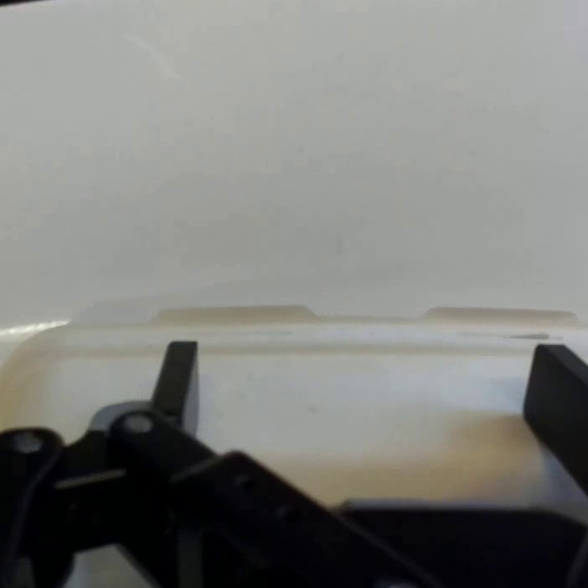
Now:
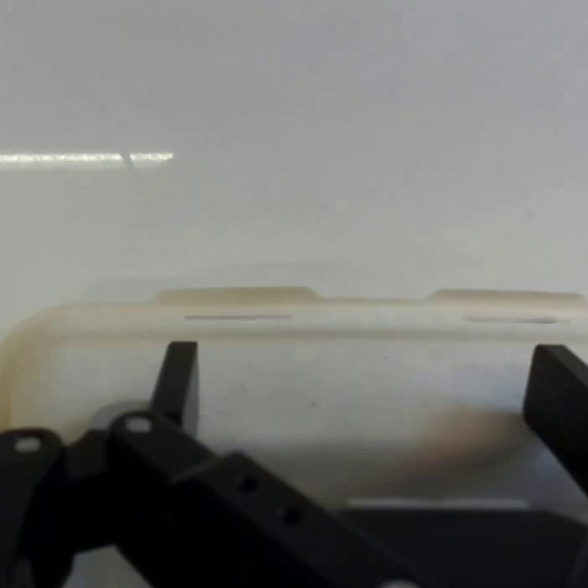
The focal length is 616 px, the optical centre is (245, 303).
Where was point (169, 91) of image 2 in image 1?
hidden
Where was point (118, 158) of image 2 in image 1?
hidden
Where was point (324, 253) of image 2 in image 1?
hidden
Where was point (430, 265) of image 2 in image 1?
hidden
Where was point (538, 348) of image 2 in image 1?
on the gripper
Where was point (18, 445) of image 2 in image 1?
on the gripper
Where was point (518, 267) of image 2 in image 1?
hidden
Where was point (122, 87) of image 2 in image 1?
hidden
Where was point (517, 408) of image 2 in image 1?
moved
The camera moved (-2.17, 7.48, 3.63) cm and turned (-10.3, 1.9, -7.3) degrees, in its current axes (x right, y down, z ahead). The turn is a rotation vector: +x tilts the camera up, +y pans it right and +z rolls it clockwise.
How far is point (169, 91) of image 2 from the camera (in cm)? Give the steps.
Same point in image 1: hidden, so can't triangulate
Estimated depth ≈ 19.9 cm
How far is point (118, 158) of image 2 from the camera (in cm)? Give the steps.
Same point in image 1: hidden, so can't triangulate
Estimated depth ≈ 20.4 cm
